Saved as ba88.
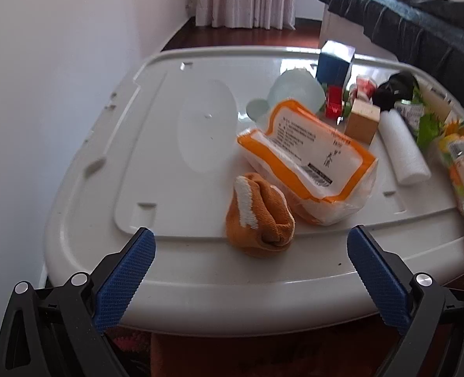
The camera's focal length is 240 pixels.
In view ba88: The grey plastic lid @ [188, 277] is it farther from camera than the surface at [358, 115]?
No.
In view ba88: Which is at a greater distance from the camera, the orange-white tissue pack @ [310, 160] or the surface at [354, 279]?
The orange-white tissue pack @ [310, 160].
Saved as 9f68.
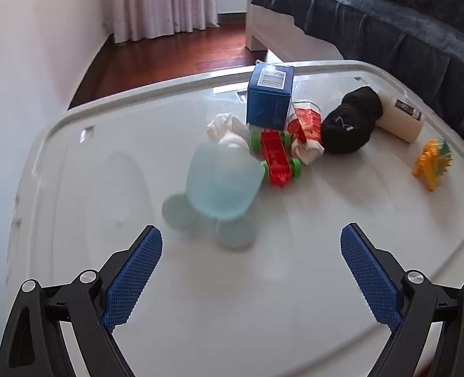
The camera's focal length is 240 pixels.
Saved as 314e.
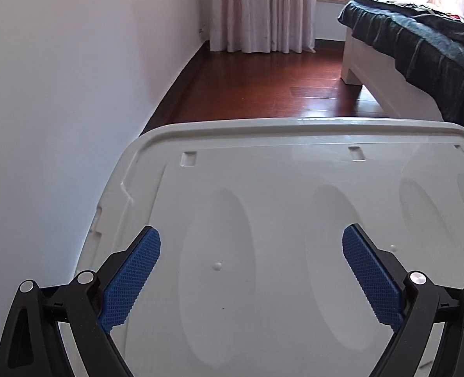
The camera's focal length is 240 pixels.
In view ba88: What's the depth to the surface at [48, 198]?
Around 440 millimeters.
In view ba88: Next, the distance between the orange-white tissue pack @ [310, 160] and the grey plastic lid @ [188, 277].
Around 132 millimeters.
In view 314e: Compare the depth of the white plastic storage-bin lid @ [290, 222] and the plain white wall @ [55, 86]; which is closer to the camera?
The white plastic storage-bin lid.
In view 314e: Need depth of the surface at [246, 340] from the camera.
Around 164 millimeters.
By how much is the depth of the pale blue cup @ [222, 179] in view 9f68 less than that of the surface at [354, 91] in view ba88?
83 millimeters.
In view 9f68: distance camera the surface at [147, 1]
Around 1205 millimeters.
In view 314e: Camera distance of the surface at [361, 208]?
Around 235 millimeters.
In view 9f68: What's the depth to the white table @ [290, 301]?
Around 160 millimeters.
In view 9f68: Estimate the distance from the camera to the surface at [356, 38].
Around 426 millimeters.
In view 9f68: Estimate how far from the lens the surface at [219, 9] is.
Around 1538 millimeters.
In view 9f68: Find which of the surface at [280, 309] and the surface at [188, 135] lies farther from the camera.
The surface at [188, 135].
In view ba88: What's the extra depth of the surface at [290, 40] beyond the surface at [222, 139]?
Around 1192 millimeters.
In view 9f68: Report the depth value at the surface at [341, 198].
Around 212 millimeters.
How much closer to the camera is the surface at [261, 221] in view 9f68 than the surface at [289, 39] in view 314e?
1305 millimeters.
